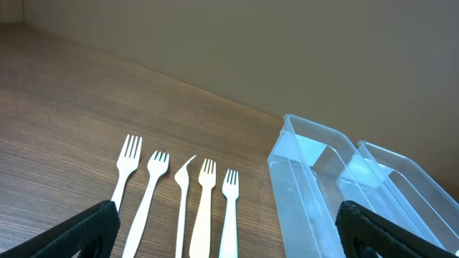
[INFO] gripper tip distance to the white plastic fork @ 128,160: 26.8 cm.
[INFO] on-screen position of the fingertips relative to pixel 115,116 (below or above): Below.
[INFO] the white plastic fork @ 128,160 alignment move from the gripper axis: Left: 14.2 cm, then down: 10.8 cm.
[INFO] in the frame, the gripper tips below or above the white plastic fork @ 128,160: Below.
